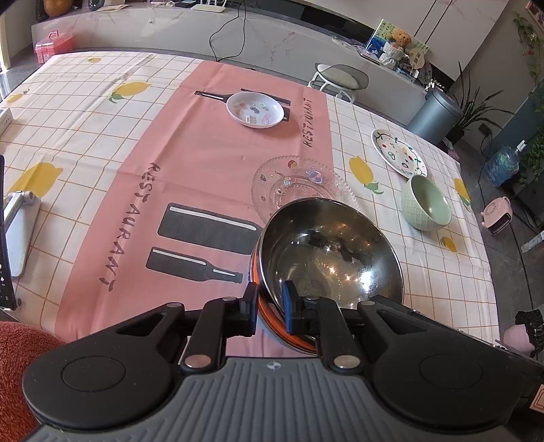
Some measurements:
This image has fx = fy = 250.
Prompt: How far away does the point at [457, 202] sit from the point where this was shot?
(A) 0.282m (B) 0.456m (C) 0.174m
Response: B

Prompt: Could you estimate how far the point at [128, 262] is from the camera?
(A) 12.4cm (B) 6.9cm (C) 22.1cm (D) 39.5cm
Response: C

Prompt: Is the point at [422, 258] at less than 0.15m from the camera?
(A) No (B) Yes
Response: A

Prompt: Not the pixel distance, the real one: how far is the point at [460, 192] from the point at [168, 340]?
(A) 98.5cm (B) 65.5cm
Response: B

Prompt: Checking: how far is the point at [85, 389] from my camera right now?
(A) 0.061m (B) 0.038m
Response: B

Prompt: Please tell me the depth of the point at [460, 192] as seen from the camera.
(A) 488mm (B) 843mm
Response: A

